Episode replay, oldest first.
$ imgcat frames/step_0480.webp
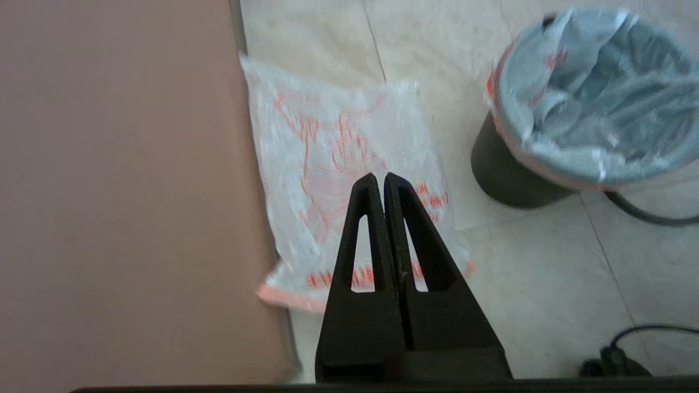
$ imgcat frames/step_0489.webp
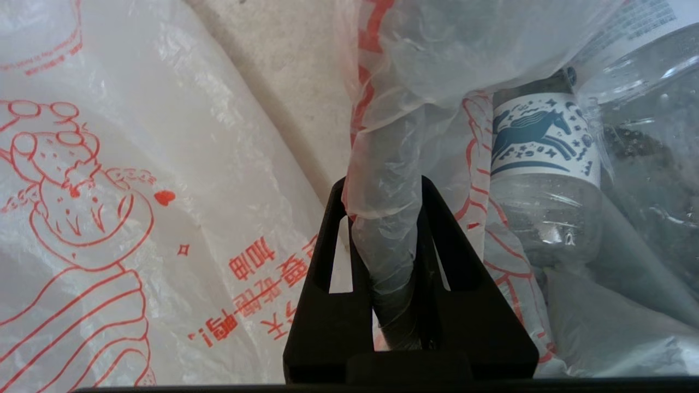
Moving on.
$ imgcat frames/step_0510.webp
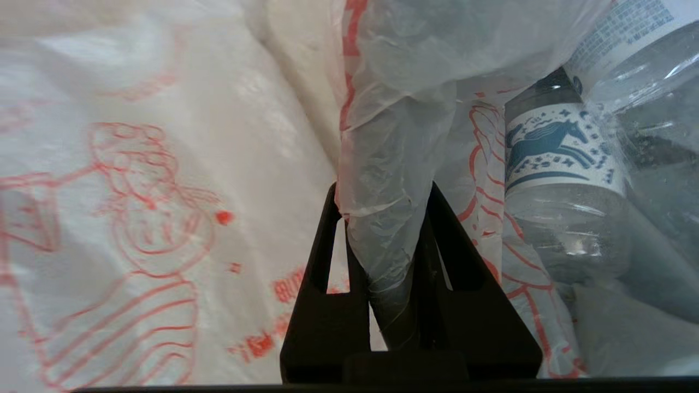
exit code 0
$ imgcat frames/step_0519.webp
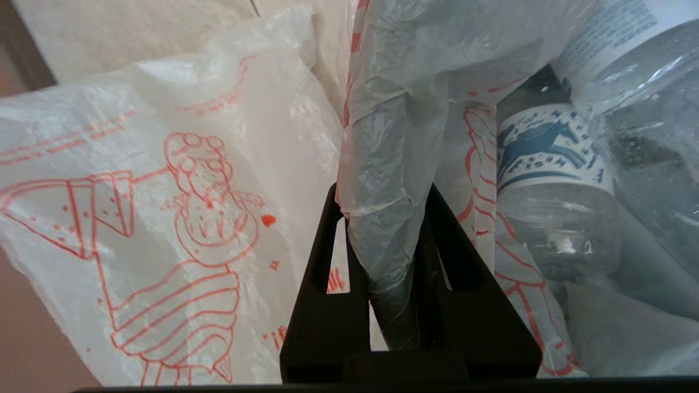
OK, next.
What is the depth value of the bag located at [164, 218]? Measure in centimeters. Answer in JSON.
{"result_cm": 38.9}
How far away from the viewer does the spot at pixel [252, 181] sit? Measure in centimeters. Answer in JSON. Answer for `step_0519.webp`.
{"result_cm": 41.0}
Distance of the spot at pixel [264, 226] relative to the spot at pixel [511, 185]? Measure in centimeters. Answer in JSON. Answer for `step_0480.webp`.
{"result_cm": 43.7}
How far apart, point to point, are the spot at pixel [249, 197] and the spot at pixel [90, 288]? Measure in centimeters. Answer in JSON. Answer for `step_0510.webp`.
{"result_cm": 15.5}
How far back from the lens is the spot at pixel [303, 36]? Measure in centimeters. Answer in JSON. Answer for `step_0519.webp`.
{"result_cm": 39.8}
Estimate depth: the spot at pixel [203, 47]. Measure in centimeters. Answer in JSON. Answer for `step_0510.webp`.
{"result_cm": 36.1}
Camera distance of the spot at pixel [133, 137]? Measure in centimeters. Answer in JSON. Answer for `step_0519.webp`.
{"result_cm": 38.9}
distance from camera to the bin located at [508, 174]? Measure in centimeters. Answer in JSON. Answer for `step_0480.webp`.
{"result_cm": 60.9}
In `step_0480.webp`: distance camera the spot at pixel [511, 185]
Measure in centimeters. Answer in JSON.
{"result_cm": 63.1}
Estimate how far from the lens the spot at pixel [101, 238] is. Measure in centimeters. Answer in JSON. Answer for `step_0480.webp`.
{"result_cm": 30.0}
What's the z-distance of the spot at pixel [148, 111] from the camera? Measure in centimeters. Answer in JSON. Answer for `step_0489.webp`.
{"result_cm": 32.6}
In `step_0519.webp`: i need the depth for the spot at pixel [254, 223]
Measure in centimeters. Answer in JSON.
{"result_cm": 37.0}
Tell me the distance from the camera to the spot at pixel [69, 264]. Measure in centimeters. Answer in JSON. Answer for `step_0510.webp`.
{"result_cm": 30.9}
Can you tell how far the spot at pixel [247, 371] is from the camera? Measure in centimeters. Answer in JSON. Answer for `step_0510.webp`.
{"result_cm": 30.0}
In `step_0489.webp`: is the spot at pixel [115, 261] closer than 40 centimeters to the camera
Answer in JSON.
{"result": true}
